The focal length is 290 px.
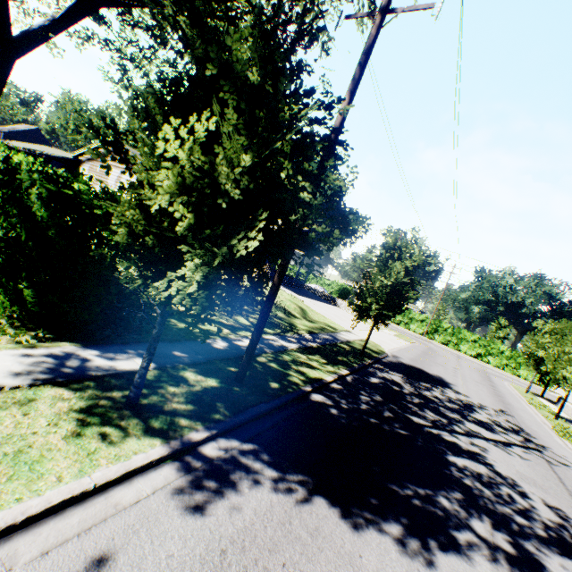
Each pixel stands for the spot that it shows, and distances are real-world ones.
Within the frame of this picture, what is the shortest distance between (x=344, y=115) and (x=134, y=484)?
19.1 feet

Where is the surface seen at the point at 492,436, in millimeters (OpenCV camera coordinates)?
(7541, 5512, 10469)

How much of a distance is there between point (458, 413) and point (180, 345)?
11.4 m

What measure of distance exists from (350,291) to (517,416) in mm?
11526

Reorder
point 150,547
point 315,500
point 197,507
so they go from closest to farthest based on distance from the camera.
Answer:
point 150,547, point 197,507, point 315,500

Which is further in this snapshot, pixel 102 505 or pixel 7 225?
pixel 7 225

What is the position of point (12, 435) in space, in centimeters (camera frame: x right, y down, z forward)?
(-325, 178, 340)

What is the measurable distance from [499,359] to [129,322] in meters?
47.9

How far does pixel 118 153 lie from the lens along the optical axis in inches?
156

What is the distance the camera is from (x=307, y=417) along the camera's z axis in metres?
6.73

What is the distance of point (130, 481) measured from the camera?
11.6 ft

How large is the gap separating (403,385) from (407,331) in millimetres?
34513

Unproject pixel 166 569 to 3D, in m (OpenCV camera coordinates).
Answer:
(-1.17, 2.77, 2.79)

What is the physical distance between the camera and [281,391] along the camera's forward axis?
23.8ft

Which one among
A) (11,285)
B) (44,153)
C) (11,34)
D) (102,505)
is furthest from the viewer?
(44,153)

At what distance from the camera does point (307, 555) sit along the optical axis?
11.4ft

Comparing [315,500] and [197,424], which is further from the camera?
[197,424]

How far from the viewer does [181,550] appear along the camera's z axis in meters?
3.01

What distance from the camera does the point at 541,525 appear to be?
604 centimetres

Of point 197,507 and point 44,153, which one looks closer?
point 197,507

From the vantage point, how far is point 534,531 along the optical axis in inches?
225

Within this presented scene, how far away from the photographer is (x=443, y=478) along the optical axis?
20.9 feet

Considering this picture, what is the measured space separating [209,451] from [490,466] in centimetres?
799
